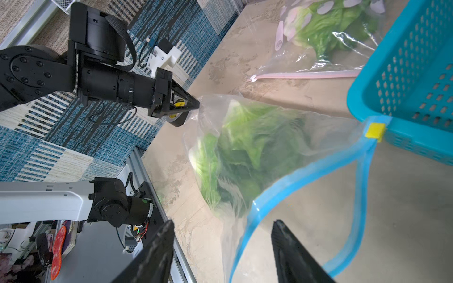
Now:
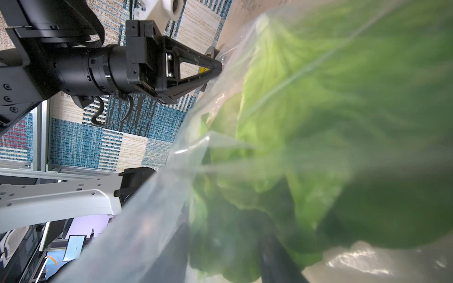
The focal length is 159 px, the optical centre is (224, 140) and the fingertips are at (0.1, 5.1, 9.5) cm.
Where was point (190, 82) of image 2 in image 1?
[182, 109]
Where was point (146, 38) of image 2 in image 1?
[168, 81]
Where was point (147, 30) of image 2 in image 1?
[169, 77]
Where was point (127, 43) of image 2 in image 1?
[156, 80]
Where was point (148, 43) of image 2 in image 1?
[168, 84]
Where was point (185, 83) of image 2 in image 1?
[178, 109]
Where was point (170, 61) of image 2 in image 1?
[172, 94]
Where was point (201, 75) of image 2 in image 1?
[188, 106]
